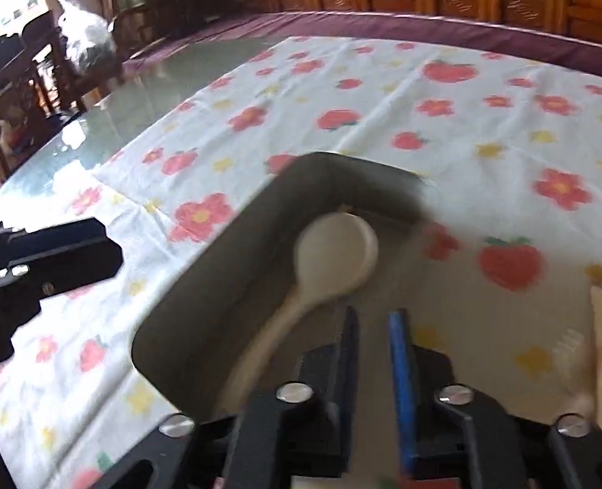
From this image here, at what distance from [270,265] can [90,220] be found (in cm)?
15.4

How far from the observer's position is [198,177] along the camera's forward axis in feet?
1.353

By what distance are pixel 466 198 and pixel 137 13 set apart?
176.5 centimetres

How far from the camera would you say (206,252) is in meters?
0.250

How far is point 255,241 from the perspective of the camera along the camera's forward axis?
286 mm

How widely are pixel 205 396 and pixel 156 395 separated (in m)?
0.042

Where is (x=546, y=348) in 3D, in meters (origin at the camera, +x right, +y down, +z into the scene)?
(0.150, 0.069, 0.195)

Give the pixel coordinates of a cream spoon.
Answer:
(333,255)

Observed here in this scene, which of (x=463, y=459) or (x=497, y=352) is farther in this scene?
(x=497, y=352)

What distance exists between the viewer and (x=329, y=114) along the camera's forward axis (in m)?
0.443

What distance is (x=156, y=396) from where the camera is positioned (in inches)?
9.54

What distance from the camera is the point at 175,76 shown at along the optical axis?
2.348 ft

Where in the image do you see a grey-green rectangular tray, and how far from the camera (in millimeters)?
(205,279), 255 millimeters

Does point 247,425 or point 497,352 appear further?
point 497,352

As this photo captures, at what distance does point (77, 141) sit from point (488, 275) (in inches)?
28.39

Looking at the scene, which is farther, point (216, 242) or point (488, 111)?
point (488, 111)

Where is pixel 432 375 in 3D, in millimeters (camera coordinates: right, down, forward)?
(32, 33, 87)

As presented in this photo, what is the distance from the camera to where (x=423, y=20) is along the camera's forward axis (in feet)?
3.276

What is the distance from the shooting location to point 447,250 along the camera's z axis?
0.877 ft
